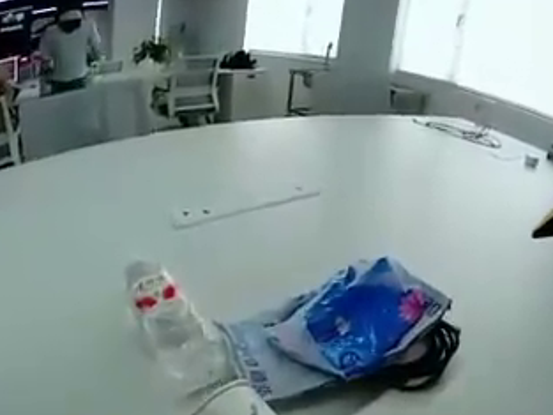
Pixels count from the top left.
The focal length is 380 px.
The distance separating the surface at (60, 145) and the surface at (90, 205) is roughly 54.0 cm.
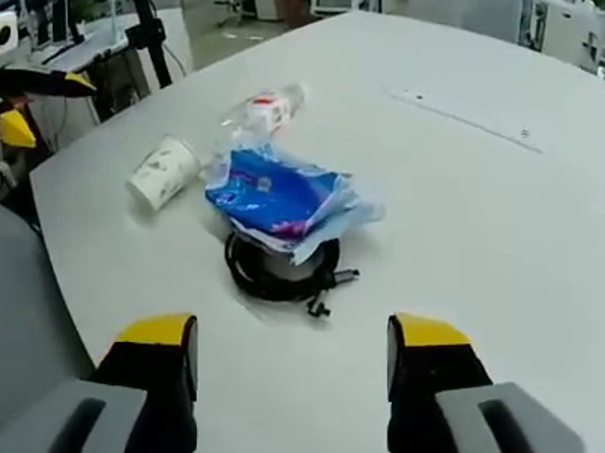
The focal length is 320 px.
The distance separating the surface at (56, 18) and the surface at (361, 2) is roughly 257.1 cm.
